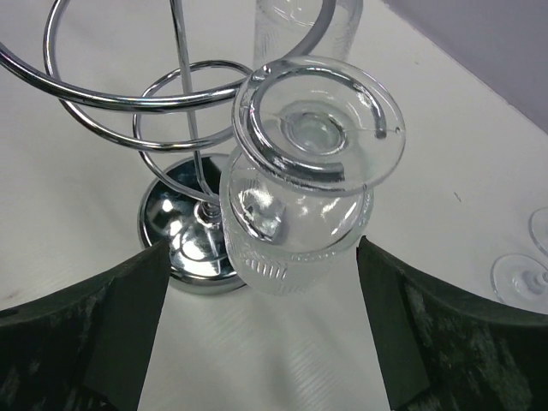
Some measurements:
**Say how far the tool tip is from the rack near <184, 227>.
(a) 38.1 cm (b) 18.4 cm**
b

